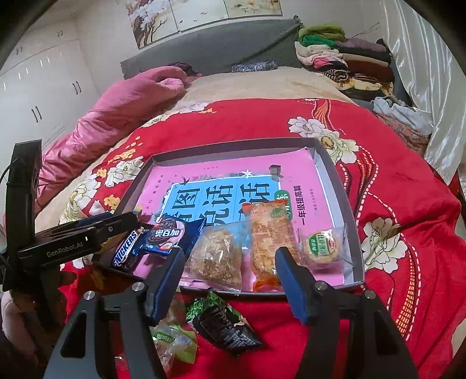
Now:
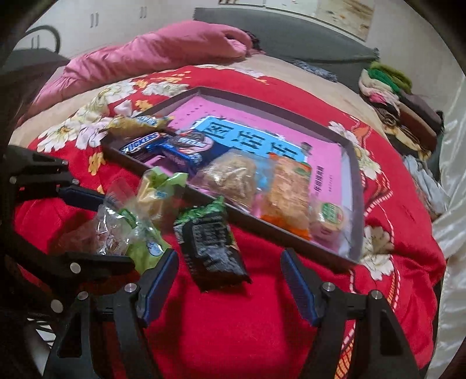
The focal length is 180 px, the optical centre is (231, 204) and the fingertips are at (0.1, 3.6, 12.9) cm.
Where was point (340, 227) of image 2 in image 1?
[336, 255]
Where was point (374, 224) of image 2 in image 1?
[372, 219]
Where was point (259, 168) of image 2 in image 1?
[236, 233]
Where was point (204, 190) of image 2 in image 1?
[196, 284]
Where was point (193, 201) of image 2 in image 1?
[192, 295]
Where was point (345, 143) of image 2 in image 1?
[311, 143]
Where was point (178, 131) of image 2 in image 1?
[152, 218]
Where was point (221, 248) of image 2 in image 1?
[230, 330]
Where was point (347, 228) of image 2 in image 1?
[342, 251]
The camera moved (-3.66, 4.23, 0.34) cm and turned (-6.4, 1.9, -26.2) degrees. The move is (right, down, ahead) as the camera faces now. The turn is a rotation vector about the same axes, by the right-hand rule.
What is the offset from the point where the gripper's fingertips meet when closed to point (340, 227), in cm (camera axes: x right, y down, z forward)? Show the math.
Match in image 1: (336, 255)
Lens distortion: too large to triangulate
Depth: about 13.6 cm
Right of the camera: about 9.7 cm
Down from the camera: about 2.1 cm
Offset = (right, down, depth) - fingertips = (9.7, 2.1, 13.6) - (0.1, 3.6, 12.9) = (9.6, -1.5, 0.7) cm
Between the fingers? no
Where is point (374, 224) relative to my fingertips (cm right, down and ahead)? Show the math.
Match in image 1: (372, 219)
Lens distortion: too large to triangulate
Depth: about 16.1 cm
Right of the camera: about 17.0 cm
Down from the camera: about 2.5 cm
Offset = (right, down, depth) - fingertips = (17.0, 2.5, 16.1) - (0.1, 3.6, 12.9) = (16.9, -1.1, 3.2) cm
Between the fingers? no
